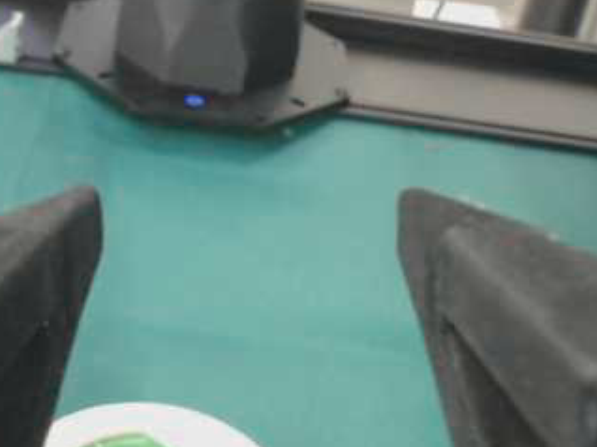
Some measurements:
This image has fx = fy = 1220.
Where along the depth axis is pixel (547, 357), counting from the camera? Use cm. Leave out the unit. 9.7
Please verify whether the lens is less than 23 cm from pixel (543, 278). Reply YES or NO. YES
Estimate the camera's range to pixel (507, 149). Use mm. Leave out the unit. 846
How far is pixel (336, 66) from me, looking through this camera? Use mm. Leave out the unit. 884
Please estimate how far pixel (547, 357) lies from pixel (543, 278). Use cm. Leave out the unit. 1.5
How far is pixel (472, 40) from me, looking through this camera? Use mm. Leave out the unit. 983
